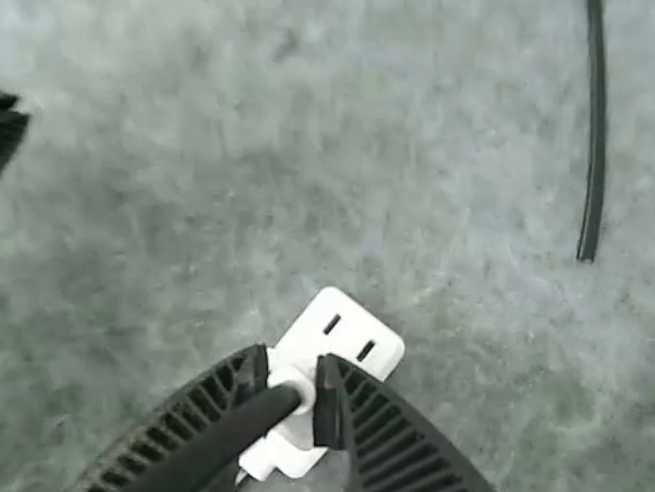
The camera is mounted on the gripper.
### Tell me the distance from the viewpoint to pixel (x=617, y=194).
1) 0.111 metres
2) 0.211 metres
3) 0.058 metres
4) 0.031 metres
2)

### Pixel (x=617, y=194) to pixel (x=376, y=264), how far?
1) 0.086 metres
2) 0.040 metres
1)

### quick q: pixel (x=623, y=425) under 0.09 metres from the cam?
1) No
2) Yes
1)

